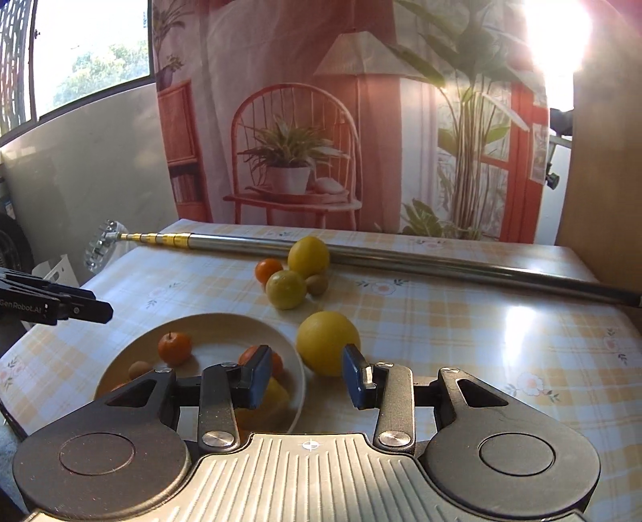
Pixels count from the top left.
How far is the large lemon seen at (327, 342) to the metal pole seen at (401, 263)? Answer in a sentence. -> That's roughly 8.0 in.
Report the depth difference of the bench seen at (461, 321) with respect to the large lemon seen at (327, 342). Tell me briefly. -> Around 2.6 in, I think.
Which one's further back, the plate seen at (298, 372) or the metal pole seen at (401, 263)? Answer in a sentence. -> The metal pole sits farther back.
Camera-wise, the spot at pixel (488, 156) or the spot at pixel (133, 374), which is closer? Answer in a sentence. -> The spot at pixel (133, 374) is closer to the camera.
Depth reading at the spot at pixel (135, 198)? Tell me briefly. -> Maybe 46.8 in.
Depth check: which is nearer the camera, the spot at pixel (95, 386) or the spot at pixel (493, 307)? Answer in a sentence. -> The nearer one is the spot at pixel (95, 386).
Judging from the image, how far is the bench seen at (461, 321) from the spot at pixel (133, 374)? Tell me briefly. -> Close to 13.8 in.
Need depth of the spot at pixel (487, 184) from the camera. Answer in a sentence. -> Its depth is about 24.5 in.
